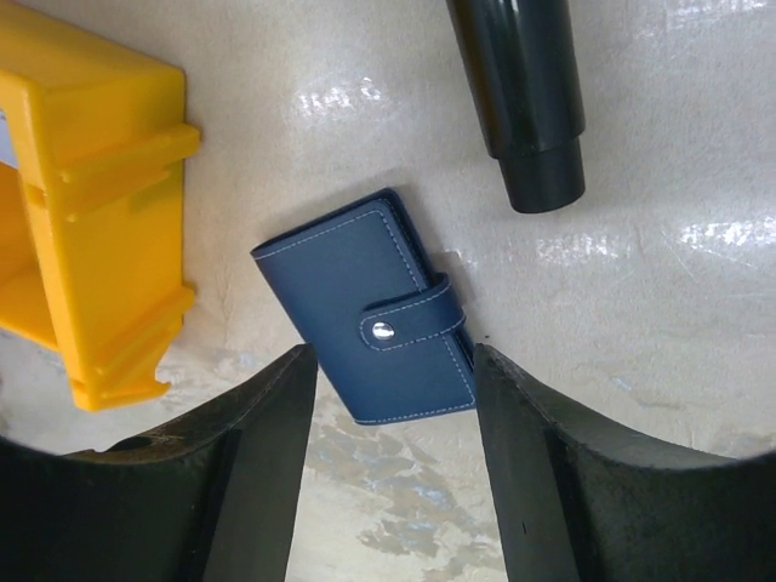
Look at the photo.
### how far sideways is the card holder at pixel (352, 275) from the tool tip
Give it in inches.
left: 0.7in

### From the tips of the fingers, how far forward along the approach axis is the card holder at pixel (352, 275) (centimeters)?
5.3cm

